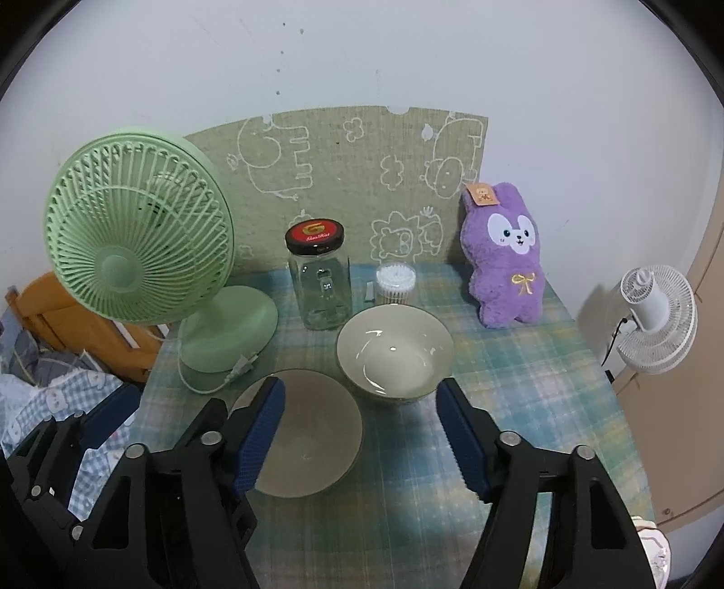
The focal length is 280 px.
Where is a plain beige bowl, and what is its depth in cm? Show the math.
Pixel: (393, 350)
Edges: (337, 340), (452, 362)
Span in the image = √((452 - 337)² + (362 - 340)²) = 117 px
True span ≈ 12.1 cm
Depth = focal length · true span / span in the image = 280 · 12.1 / 117 = 29.0 cm
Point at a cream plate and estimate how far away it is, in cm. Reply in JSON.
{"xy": [325, 412], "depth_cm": 24.8}
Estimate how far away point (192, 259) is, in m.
0.20
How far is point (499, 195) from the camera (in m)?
0.37
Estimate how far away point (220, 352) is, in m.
0.34
